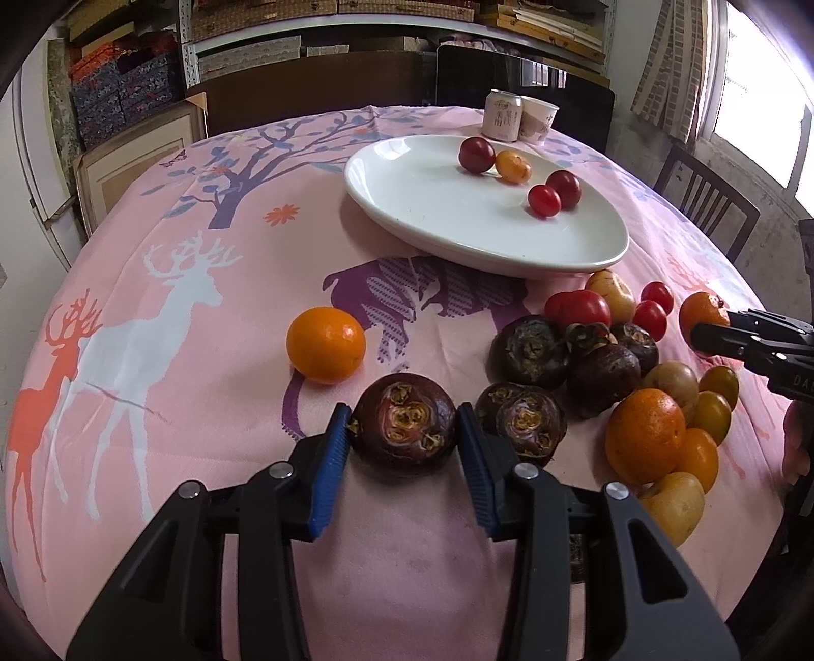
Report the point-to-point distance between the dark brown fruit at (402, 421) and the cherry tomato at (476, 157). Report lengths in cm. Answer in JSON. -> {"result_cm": 29.2}
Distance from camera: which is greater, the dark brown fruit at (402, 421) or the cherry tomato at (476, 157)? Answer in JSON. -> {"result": "cherry tomato"}
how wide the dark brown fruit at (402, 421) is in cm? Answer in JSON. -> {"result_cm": 3.8}
